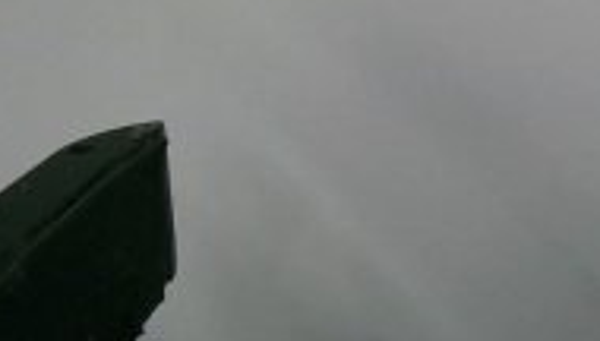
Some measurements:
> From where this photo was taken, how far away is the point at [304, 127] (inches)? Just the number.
5.8
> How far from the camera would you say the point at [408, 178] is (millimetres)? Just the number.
138
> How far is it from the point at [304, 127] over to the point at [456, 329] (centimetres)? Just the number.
5.3
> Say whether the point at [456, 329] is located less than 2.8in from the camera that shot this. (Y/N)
N
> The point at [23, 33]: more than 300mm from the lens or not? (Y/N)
N
